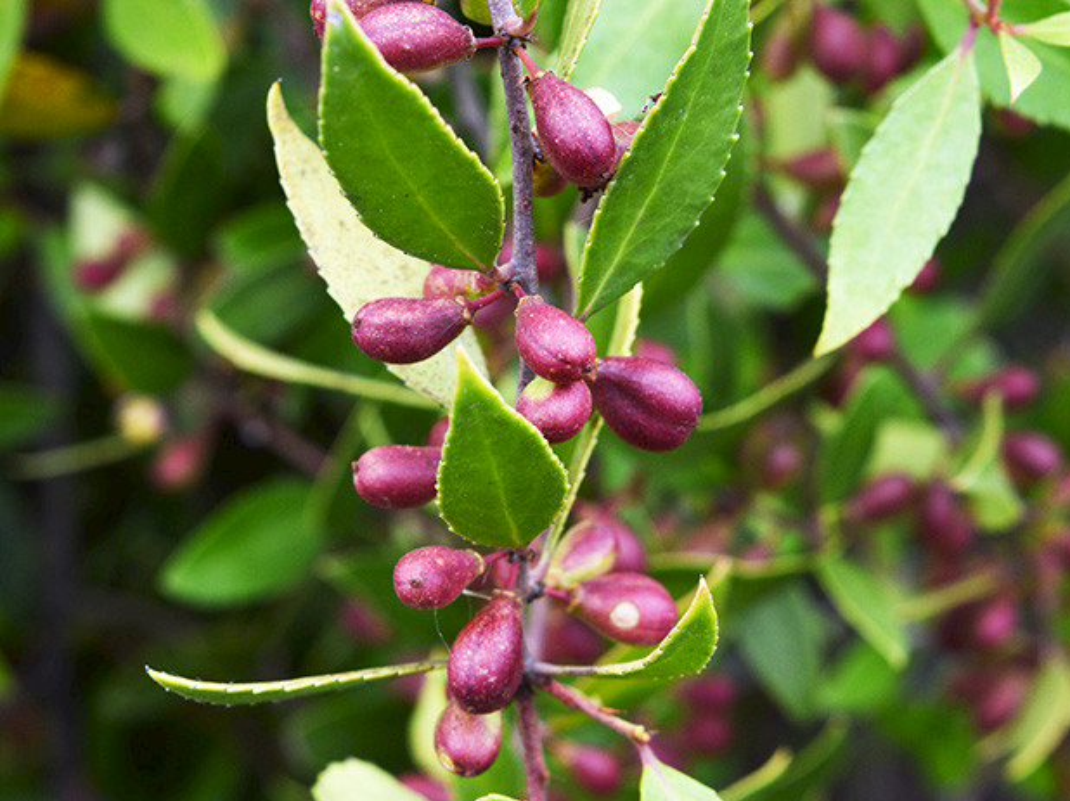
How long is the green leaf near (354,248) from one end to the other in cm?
approx. 2.9 cm

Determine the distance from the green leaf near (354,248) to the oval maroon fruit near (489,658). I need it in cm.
approx. 3.6 cm

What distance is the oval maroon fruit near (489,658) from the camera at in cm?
approx. 14.5 cm

